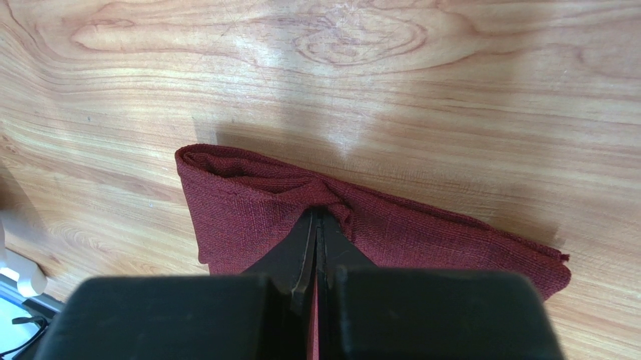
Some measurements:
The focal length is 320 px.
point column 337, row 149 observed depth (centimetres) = 13.5
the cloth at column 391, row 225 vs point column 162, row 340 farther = cloth at column 391, row 225
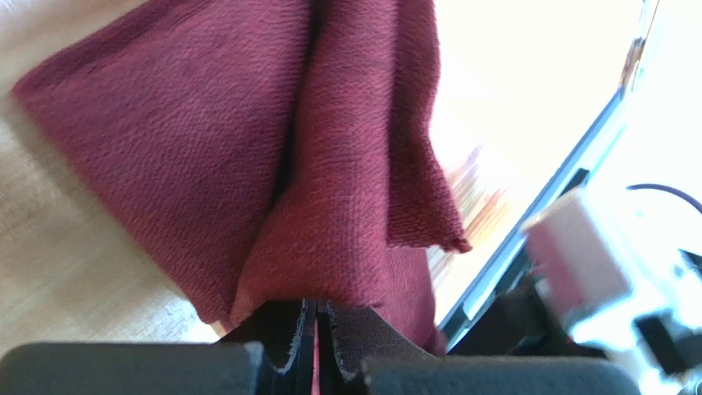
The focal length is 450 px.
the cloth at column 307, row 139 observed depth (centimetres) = 10.9
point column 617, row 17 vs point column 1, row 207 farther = point column 617, row 17
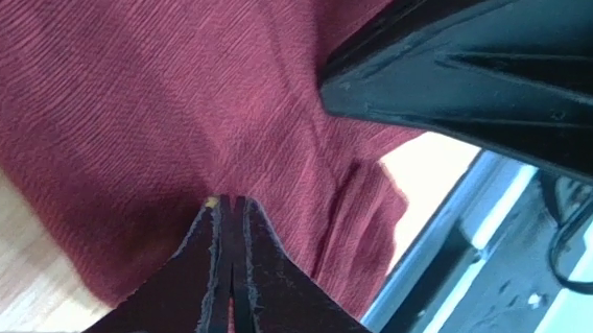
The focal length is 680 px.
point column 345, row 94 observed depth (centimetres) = 16.7
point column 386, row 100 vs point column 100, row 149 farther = point column 386, row 100
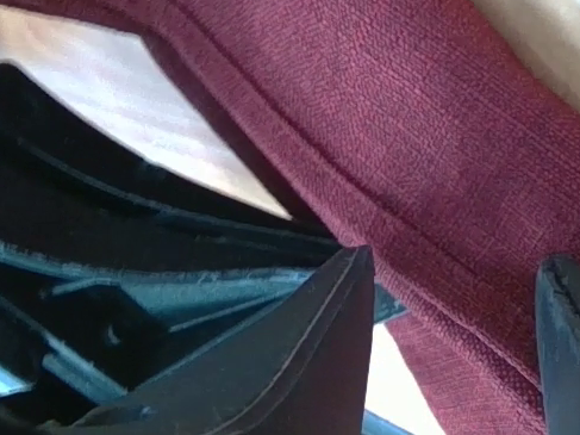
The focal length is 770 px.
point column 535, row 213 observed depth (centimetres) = 15.2
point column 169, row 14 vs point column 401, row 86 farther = point column 169, row 14
